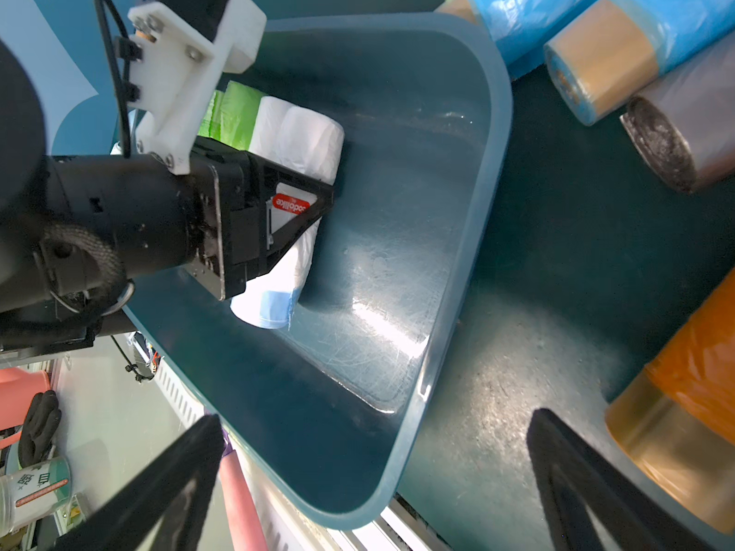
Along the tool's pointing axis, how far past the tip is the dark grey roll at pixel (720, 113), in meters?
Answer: Roughly 0.063 meters ahead of the tips.
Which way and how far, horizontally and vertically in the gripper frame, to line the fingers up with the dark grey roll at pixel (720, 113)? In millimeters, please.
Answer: To center the dark grey roll at pixel (720, 113) on the tool axis, the gripper moves 126 millimeters to the right and 82 millimeters up.
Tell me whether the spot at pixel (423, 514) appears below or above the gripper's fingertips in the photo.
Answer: The spot at pixel (423, 514) appears below the gripper's fingertips in the photo.
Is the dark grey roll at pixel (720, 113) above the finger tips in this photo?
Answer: Yes.
